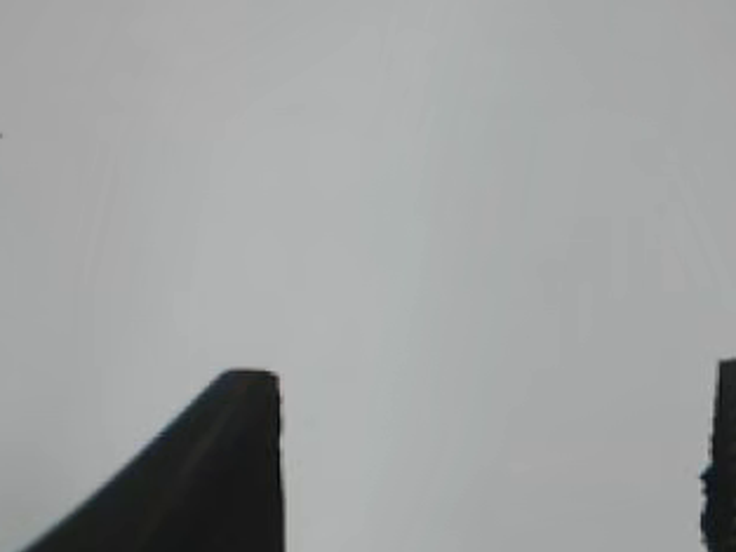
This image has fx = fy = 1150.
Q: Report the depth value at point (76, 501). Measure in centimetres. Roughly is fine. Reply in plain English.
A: The camera sees point (76, 501) at a depth of 36 cm.
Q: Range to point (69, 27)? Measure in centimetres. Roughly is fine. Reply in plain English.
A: Looking through the camera, point (69, 27) is about 46 cm away.
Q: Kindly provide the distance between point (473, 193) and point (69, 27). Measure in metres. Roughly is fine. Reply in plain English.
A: A string stretched from point (473, 193) to point (69, 27) would measure 0.17 m.
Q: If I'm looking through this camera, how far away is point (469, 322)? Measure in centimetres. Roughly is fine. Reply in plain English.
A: The z-distance from the camera to point (469, 322) is 39 cm.
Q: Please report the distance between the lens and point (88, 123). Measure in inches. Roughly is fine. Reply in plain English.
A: Point (88, 123) appears at a camera distance of 17 in.
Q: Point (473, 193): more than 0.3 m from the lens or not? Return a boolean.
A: True
